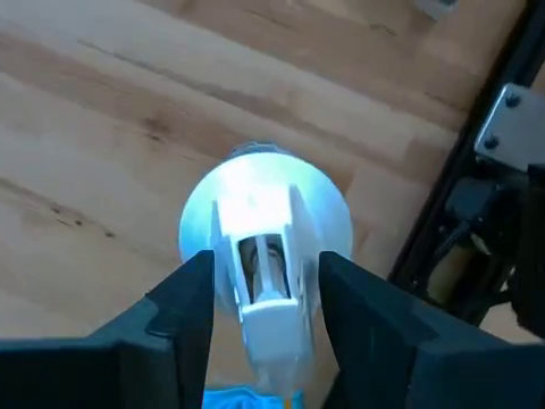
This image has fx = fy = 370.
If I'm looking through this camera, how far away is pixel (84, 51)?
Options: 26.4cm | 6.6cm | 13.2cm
26.4cm
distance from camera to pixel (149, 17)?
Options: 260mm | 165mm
260mm
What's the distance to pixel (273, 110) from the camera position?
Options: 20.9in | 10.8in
10.8in
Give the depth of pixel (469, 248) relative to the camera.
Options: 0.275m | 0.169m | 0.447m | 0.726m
0.275m
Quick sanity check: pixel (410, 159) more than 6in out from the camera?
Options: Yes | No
Yes
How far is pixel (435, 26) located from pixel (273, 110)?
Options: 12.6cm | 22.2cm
12.6cm
